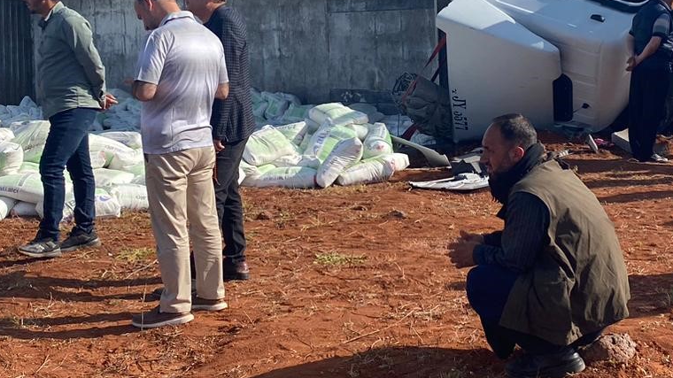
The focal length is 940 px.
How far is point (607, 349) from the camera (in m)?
4.152
